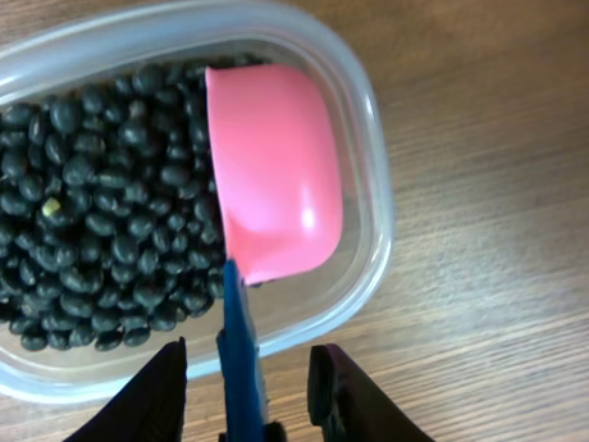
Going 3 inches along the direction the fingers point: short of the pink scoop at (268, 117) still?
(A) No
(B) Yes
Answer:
A
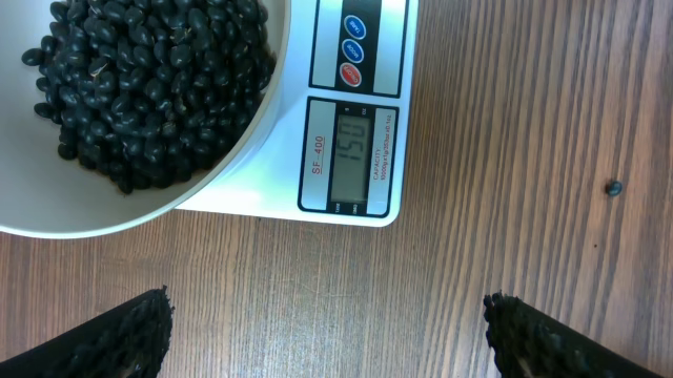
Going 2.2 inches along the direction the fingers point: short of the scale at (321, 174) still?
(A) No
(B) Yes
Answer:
B
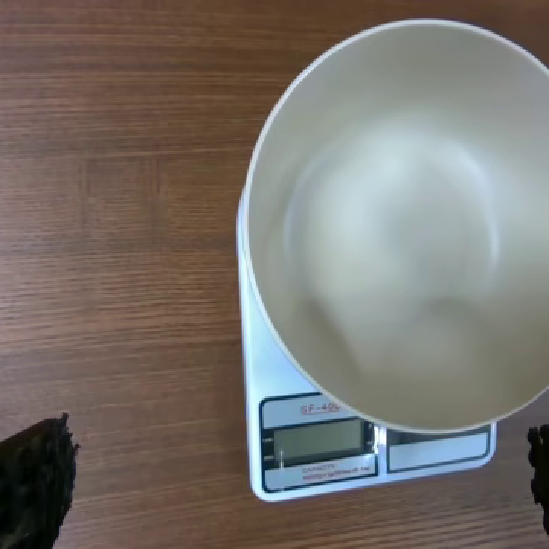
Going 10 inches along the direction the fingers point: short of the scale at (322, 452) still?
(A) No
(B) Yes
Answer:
A
